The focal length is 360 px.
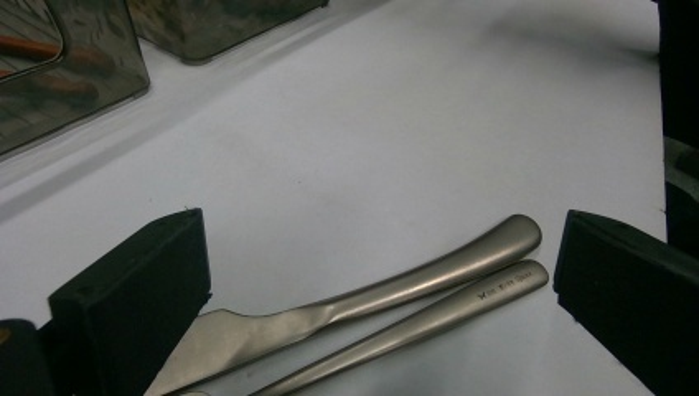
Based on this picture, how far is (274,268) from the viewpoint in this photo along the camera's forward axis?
0.454ft

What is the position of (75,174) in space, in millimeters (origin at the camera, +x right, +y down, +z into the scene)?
(-119, -10, 154)

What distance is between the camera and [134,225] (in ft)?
0.465

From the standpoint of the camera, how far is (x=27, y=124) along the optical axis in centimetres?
15.3

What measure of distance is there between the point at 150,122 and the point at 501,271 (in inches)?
7.10

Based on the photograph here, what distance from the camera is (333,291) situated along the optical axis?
0.135 metres

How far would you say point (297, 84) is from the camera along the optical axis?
22.0 cm

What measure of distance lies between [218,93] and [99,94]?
5.7cm

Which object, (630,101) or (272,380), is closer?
(272,380)

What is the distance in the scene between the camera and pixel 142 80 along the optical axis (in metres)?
0.190

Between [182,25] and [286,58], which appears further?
[286,58]

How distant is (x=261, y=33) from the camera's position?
0.253 metres

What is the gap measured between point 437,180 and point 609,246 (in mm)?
115

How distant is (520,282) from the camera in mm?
144

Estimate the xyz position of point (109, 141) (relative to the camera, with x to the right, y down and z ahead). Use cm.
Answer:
(-11.4, -2.7, 16.9)

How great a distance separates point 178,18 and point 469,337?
0.705ft

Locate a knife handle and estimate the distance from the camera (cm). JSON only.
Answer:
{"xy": [412, 286], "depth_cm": 13.8}

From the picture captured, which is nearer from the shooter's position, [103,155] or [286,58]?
[103,155]
